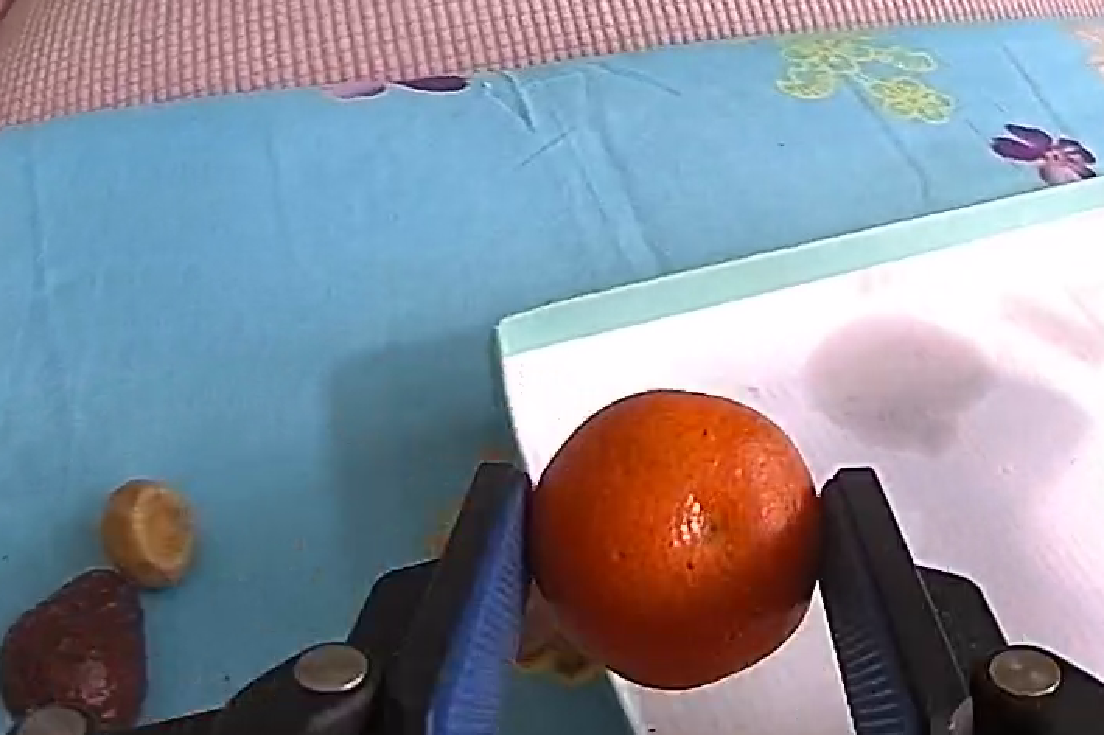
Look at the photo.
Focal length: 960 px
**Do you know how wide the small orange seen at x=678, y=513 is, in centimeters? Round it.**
4 centimeters

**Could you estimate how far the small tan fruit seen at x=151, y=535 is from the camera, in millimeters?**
191 millimeters

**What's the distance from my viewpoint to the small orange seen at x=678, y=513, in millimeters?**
109 millimeters

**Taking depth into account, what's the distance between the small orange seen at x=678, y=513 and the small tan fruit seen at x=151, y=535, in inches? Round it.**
6 inches

